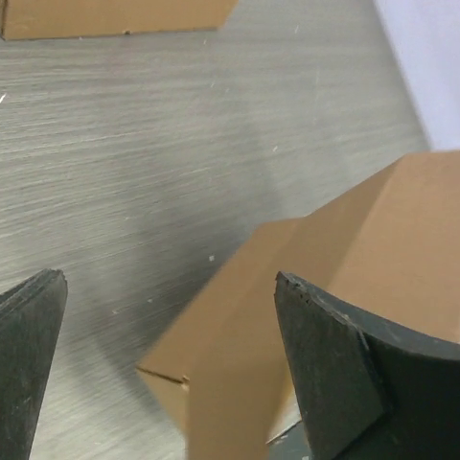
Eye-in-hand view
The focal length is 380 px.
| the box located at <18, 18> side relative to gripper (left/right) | left |
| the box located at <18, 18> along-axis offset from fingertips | 25.5 centimeters |
